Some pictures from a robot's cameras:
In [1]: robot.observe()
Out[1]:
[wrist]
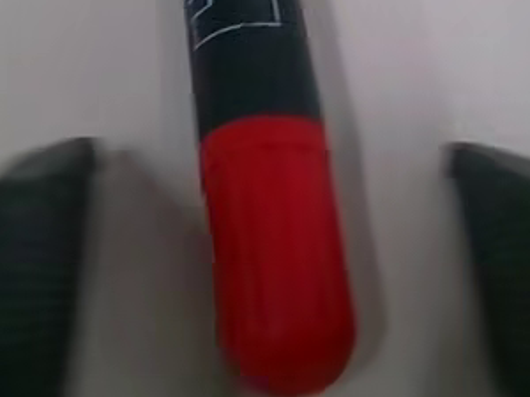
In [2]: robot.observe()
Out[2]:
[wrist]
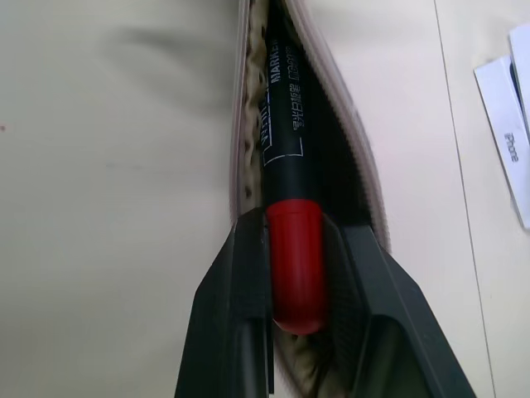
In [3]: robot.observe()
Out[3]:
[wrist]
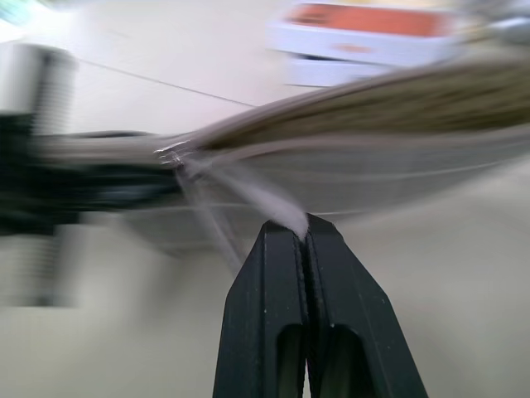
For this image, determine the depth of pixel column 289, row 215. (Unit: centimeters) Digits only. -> 8.2
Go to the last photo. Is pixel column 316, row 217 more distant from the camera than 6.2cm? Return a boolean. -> True
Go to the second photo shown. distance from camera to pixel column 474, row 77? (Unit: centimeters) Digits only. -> 33.6
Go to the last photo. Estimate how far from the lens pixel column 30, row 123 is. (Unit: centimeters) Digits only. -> 11.0
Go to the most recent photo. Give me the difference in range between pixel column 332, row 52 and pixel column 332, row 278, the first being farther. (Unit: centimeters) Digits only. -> 27.5
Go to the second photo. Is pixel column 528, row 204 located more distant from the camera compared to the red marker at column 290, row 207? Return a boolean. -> True
